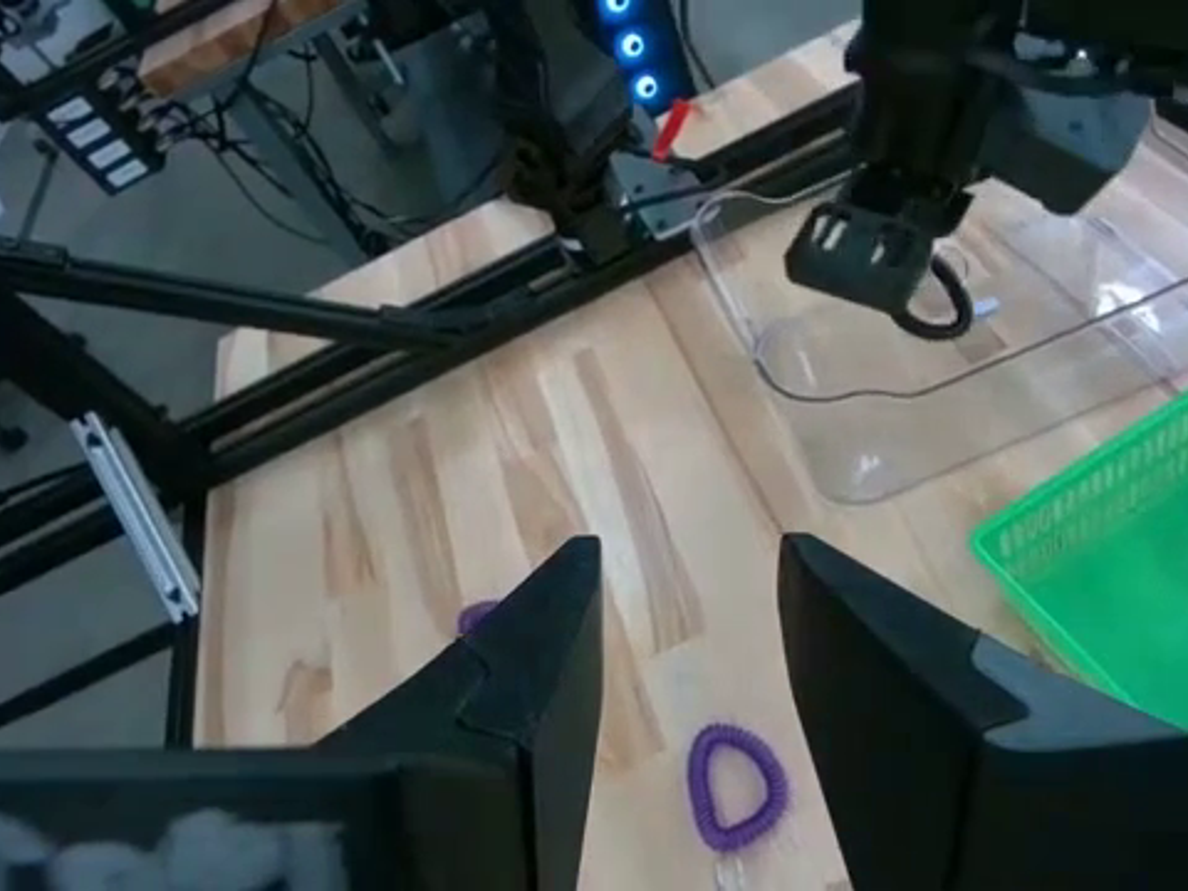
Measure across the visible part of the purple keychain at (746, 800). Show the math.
Real size: about 4.5 cm
Edges: (693, 814), (789, 790)
Size in pixels = sqrt((789 - 693)^2 + (814 - 790)^2) = 99 px
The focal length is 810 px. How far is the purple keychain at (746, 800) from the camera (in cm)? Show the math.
Distance = focal length * real size / size in pixels = 810 * 4.5 / 99 = 36.8 cm
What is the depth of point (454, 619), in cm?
47.8
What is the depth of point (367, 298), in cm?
70.5
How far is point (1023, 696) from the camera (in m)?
0.06
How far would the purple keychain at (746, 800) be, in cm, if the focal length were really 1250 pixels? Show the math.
Distance = focal length * real size / size in pixels = 1250 * 4.5 / 99 = 56.8 cm
